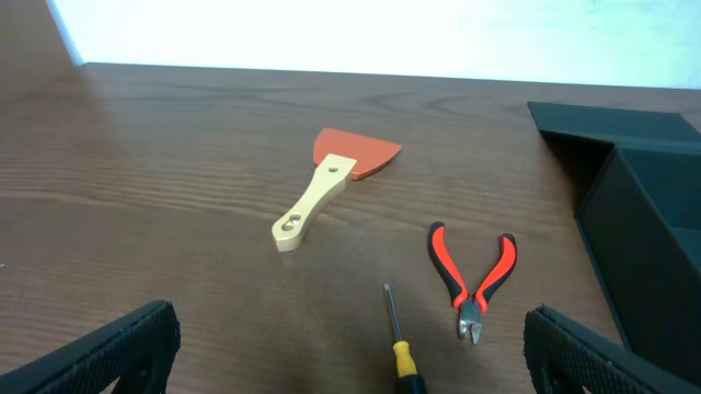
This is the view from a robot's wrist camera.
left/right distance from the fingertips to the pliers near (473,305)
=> right by 8.7 centimetres
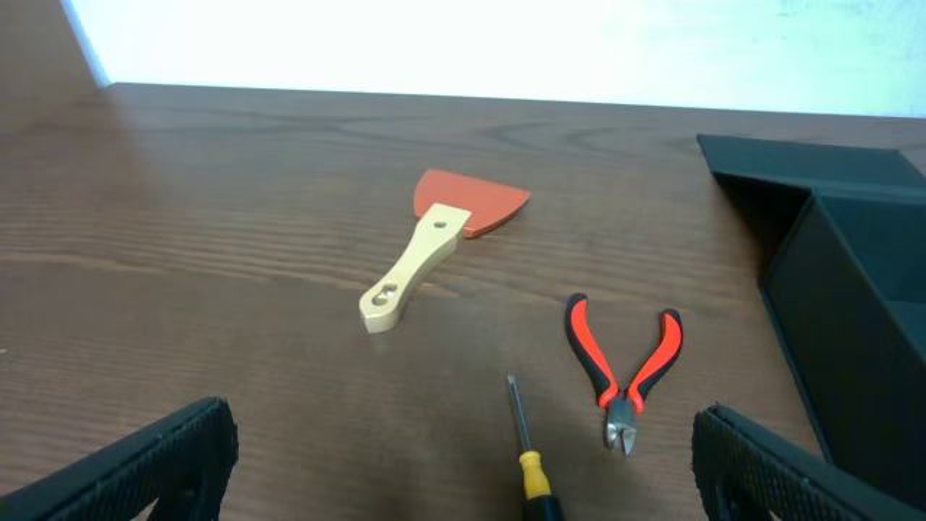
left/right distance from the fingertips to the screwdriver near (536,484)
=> right by 3.4 centimetres
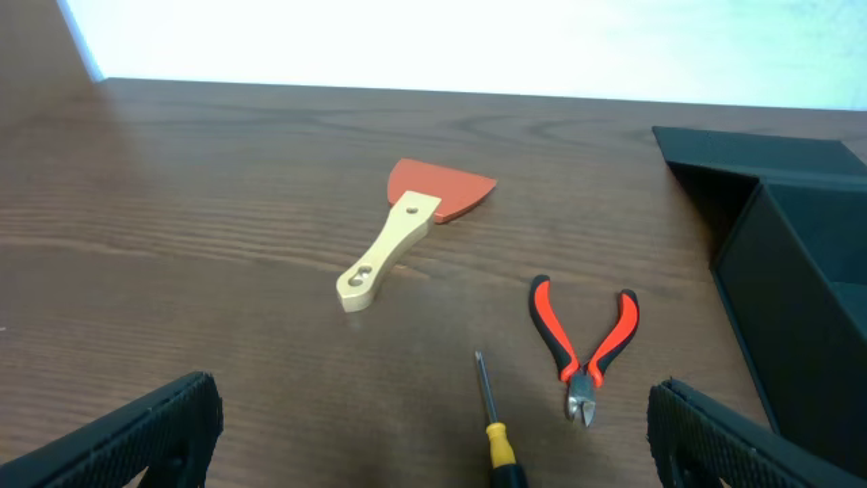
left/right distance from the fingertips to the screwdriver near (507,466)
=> right by 3.5 centimetres
